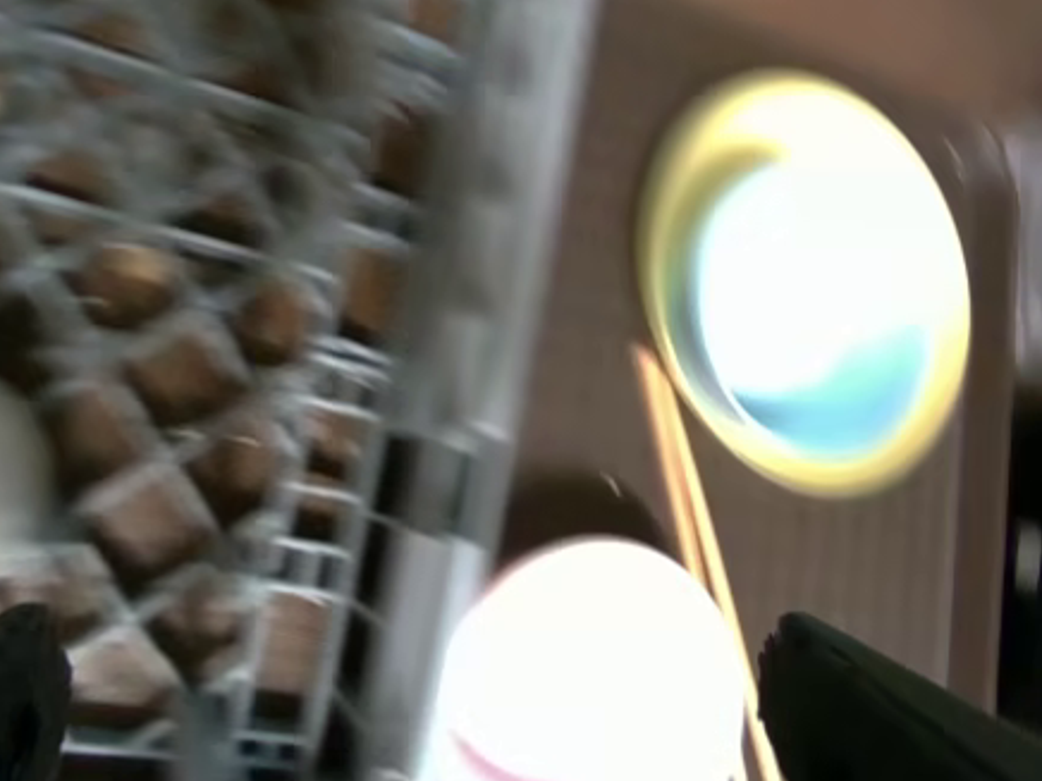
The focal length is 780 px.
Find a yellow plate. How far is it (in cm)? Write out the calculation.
Pixel: (777, 120)
Edges: (805, 75), (805, 490)
Size in the image = 490 - 75 = 415 px
Real size ~ 19.6 cm
Distance from the camera = focal length * real size / size in the image = 780 * 19.6 / 415 = 36.8 cm
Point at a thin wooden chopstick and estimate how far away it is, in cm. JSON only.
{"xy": [677, 459], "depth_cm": 34.1}
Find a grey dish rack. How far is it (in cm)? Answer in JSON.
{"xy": [87, 96], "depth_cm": 27.1}
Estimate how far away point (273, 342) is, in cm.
29.1
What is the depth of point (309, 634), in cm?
28.7
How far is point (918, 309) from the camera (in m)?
0.38
